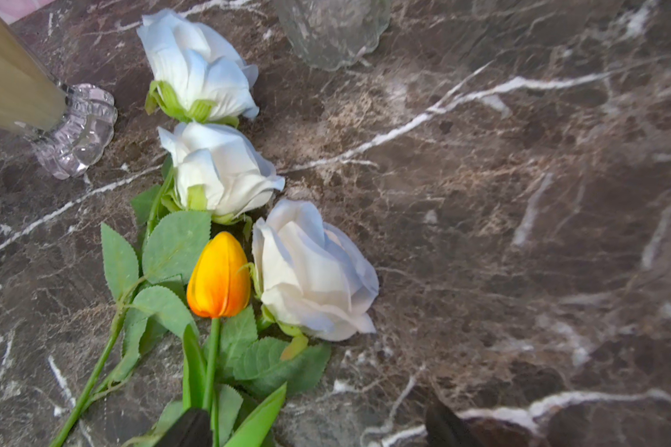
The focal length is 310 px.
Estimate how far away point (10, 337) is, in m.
0.273
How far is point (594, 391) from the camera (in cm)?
14.3
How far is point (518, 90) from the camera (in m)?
0.187
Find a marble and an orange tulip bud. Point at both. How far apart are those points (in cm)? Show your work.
Marble: at (526, 156), depth: about 17.7 cm
Orange tulip bud: at (218, 290), depth: about 16.7 cm
Gap in the image plane: about 18.6 cm
Depth gap = 17.7 - 16.7 = 1.0 cm
Straight-line distance = sqrt(gap in the image plane^2 + depth gap^2) = sqrt(18.6^2 + 1.0^2) = 18.6 cm
